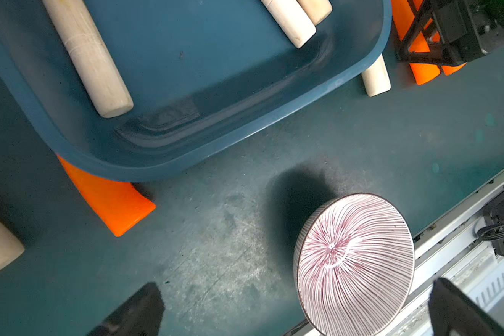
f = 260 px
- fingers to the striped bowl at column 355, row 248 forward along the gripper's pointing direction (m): 0.13
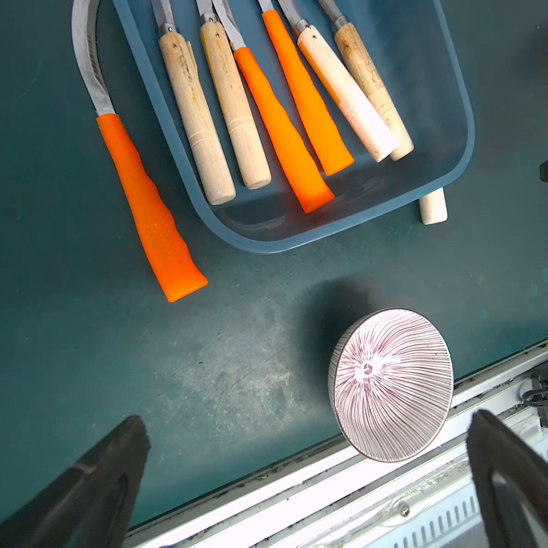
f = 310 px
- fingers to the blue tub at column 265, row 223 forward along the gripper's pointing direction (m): 0.20
